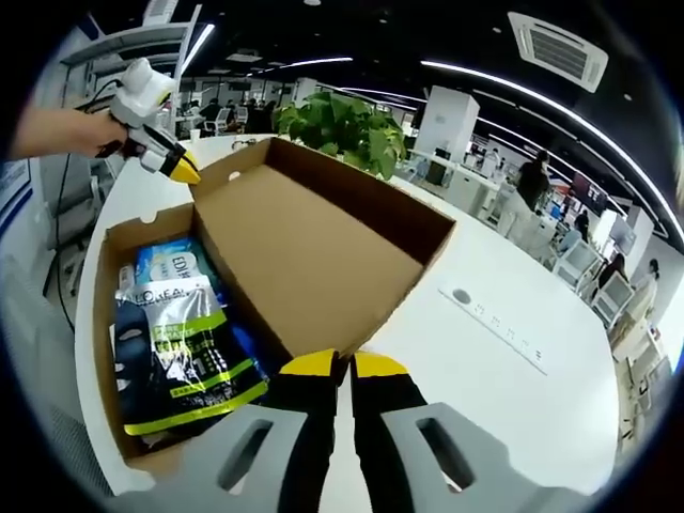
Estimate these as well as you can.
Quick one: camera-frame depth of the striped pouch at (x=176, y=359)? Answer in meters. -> About 0.125 m.
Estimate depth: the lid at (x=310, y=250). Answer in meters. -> 0.214 m, roughly.
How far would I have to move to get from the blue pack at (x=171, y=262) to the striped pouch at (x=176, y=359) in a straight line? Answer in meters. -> Straight line: 0.166 m.
